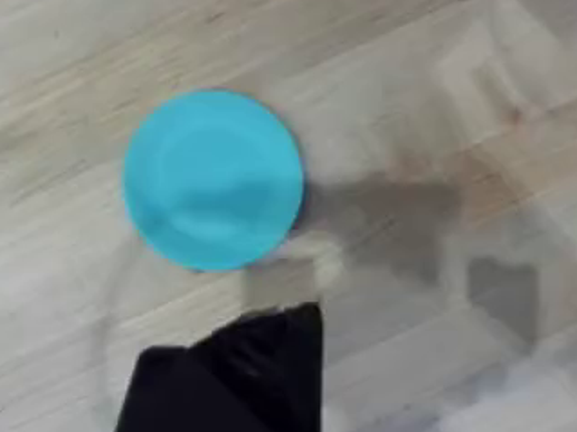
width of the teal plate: 4.6 inches.
